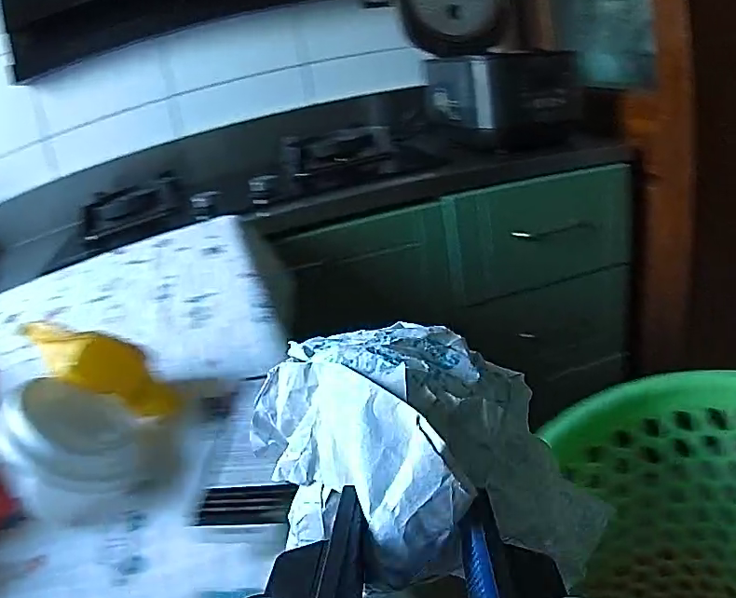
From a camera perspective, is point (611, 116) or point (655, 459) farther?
point (611, 116)

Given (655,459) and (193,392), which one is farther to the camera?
(193,392)

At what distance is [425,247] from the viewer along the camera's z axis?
982 mm

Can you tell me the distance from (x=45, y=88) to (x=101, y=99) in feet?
0.50

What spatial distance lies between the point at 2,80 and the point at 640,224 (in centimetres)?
150.7

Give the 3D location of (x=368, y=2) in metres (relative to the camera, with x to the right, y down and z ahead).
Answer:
(-0.010, -0.746, 1.305)

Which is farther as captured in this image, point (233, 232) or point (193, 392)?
point (233, 232)

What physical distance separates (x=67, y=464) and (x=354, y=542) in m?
0.23

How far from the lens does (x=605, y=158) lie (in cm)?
101.3

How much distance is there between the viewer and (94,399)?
1.027 feet

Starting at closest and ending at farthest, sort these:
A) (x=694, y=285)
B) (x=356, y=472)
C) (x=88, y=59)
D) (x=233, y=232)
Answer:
(x=356, y=472), (x=233, y=232), (x=694, y=285), (x=88, y=59)

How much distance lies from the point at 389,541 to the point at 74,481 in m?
0.23

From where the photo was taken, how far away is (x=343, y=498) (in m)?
0.10

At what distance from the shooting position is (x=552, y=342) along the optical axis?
1130 mm

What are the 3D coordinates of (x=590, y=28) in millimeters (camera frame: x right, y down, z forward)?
(489, -631, 1138)

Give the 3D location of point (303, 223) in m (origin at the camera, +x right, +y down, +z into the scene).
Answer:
(-0.105, -0.123, 0.923)

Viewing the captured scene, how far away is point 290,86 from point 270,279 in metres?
0.83

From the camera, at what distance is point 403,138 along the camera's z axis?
4.267 ft

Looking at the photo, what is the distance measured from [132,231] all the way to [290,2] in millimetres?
654

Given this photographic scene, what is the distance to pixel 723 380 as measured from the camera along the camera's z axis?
1.012ft

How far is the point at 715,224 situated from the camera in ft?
3.21

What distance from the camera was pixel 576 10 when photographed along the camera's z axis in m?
1.15

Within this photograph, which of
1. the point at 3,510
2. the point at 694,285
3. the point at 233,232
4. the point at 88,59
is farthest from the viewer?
the point at 88,59
